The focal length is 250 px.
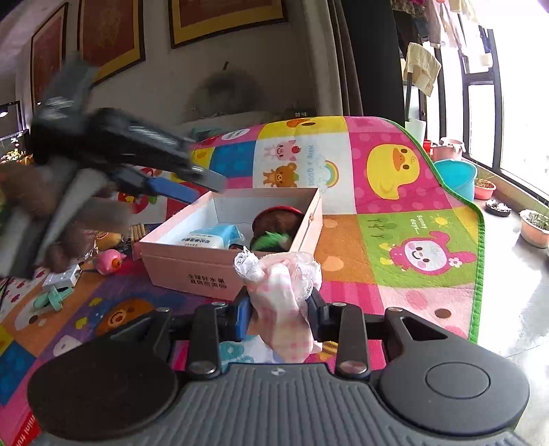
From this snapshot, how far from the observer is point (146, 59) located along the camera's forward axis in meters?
1.168

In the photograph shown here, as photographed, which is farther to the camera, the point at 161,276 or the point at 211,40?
the point at 211,40

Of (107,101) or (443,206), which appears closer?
(443,206)

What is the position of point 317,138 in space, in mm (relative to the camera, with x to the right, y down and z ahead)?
(83, -192, 496)

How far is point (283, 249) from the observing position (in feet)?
0.912

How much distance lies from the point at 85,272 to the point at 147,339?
1.384 feet

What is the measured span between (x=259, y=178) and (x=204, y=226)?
0.496 feet

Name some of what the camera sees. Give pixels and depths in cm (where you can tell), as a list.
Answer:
- pink box [192,271]: 27.3 cm
- play mat [395,240]: 36.7 cm
- blue packet [214,237]: 32.1 cm
- pink lace cloth [283,292]

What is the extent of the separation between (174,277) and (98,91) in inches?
72.84

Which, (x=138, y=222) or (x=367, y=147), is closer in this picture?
(x=367, y=147)

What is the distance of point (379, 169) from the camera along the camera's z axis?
0.466 m

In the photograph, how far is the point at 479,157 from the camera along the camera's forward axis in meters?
2.059

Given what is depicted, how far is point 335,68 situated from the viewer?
0.700 m

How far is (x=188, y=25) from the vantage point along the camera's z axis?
1043mm

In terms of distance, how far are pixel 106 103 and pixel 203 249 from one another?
5.865 feet

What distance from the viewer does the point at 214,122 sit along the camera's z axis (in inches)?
43.47

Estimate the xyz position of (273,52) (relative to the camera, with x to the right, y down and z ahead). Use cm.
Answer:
(-1.6, -92.7, 108.6)

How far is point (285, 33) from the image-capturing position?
1.030m
